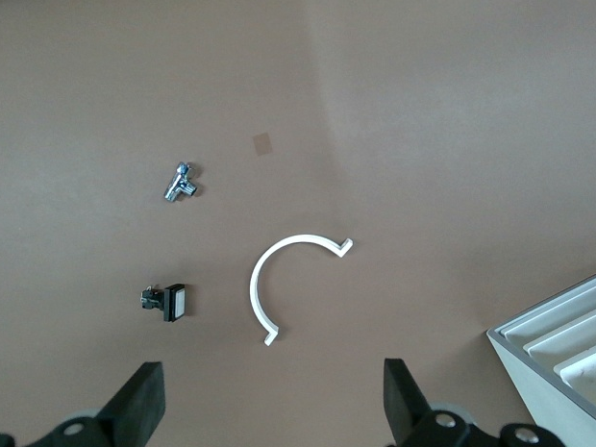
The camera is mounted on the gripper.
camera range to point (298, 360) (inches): 23
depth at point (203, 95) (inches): 22
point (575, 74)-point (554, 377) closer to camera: point (554, 377)
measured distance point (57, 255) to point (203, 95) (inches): 13
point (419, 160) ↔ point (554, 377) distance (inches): 12
